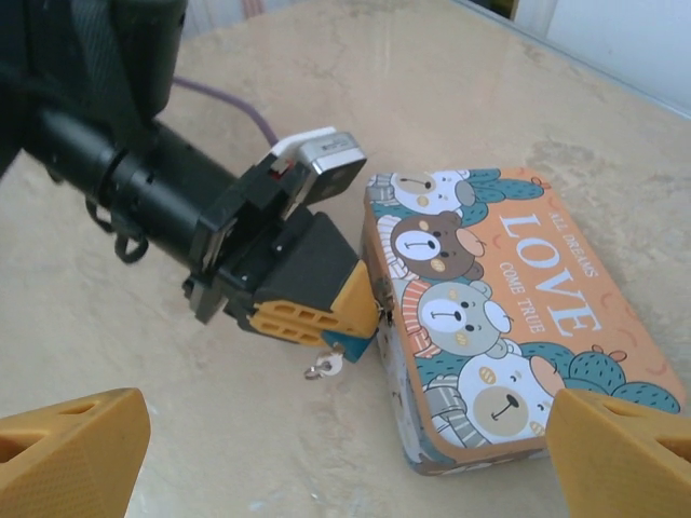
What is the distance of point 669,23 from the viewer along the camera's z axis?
0.487m

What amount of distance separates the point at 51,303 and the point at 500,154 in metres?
0.425

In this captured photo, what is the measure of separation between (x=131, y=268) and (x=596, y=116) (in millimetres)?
485

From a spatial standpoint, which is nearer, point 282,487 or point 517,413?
point 517,413

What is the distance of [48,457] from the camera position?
0.065 meters

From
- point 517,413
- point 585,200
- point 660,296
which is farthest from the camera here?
point 585,200

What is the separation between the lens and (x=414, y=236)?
25.5 centimetres

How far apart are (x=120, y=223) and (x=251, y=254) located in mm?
67

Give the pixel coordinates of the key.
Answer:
(320, 370)

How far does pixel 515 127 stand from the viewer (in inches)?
17.31

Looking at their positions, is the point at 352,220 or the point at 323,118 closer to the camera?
the point at 352,220

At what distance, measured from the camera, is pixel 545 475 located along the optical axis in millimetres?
246

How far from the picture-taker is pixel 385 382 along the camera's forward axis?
286mm

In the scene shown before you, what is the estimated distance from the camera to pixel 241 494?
25.0 cm

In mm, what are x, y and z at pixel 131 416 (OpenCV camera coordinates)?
(-46, 34, 89)

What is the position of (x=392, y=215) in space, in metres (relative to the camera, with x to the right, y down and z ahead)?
(0.028, -0.026, 0.264)

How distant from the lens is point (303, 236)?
21.8 cm

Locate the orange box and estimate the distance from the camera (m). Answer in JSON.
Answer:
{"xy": [529, 302], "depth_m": 0.233}

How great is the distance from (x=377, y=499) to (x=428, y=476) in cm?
3.3
